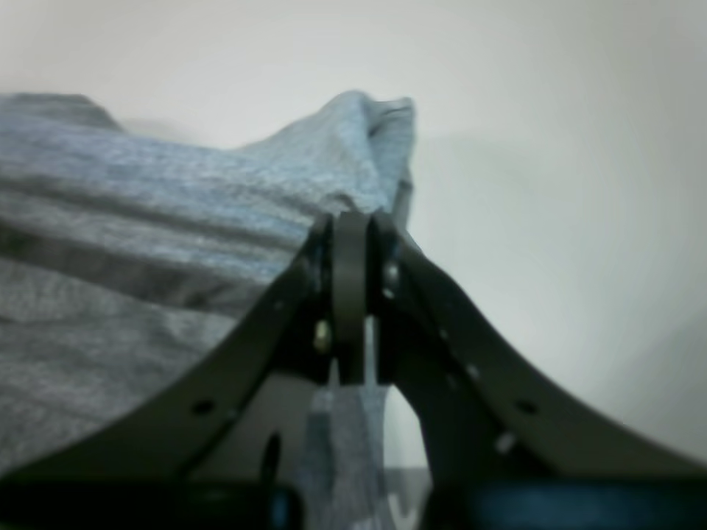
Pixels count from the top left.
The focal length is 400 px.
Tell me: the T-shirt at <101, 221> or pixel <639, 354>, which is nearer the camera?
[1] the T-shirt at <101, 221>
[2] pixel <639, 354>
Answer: [1]
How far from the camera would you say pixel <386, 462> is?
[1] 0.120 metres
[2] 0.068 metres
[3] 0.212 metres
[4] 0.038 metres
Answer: [3]
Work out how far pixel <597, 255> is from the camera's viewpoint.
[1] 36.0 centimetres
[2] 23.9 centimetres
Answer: [2]
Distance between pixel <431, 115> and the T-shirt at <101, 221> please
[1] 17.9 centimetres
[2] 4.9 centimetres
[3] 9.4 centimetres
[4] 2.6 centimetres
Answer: [1]
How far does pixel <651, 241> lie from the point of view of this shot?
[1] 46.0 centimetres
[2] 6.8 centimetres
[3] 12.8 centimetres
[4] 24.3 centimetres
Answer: [4]
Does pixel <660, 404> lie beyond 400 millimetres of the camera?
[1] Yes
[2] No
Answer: [2]
